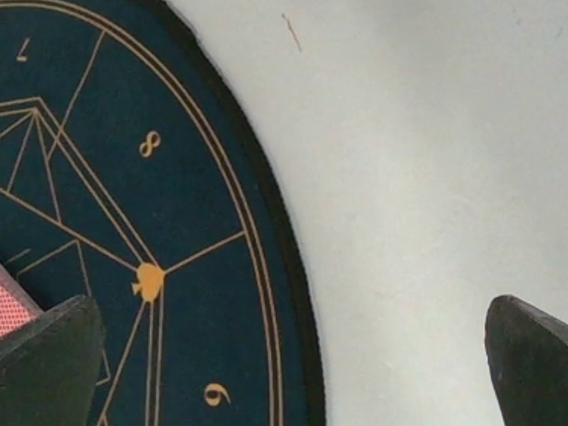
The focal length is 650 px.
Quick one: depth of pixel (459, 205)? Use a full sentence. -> In camera coordinates, pixel (459, 205) has a depth of 29.0 centimeters.
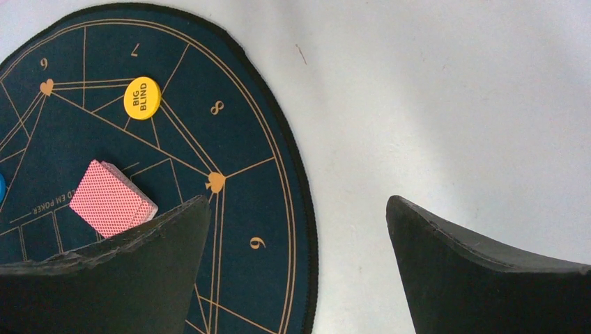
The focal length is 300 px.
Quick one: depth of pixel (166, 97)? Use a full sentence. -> In camera coordinates, pixel (166, 97) has a depth of 34.2 centimeters.
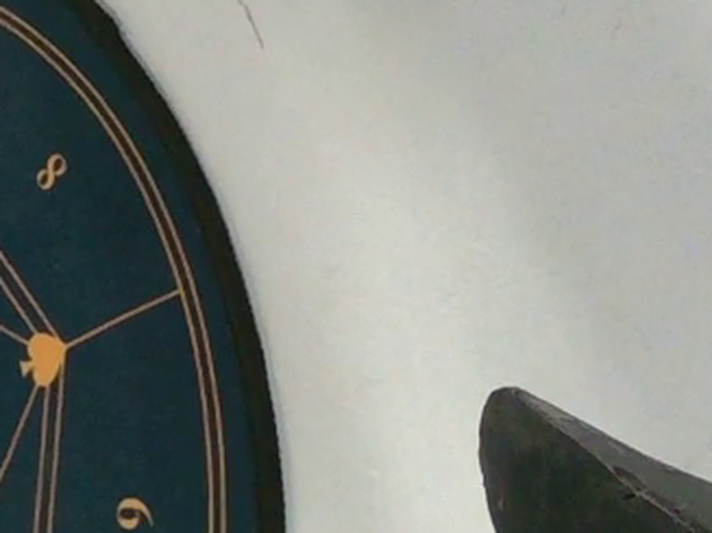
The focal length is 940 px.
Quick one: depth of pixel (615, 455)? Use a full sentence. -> In camera coordinates, pixel (615, 455) has a depth of 11.5 centimeters.
